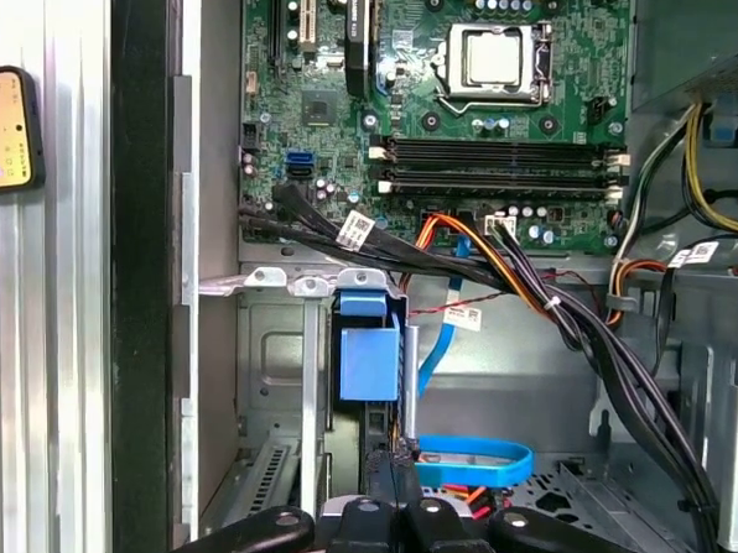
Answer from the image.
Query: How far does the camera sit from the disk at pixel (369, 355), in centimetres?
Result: about 17.5 centimetres
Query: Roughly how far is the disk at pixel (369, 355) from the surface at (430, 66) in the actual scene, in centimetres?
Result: about 21.4 centimetres
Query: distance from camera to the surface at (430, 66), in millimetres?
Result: about 310 millimetres
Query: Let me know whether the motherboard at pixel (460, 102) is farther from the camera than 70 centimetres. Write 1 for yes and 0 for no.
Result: 0
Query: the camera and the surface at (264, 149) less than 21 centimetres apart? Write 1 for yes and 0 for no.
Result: 0
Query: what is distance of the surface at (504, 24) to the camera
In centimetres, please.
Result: about 30.8 centimetres
